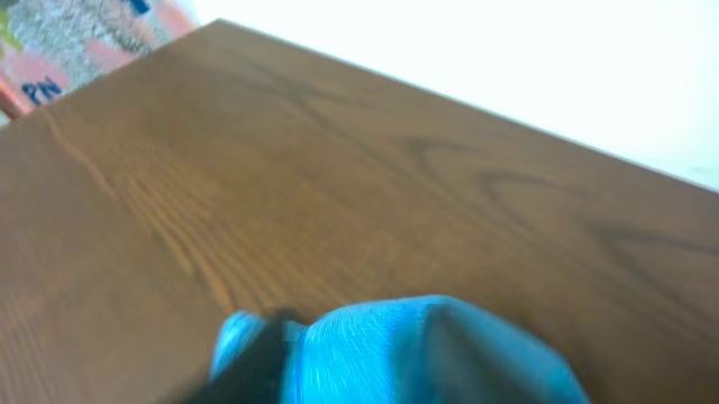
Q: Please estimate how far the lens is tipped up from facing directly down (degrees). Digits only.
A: 40
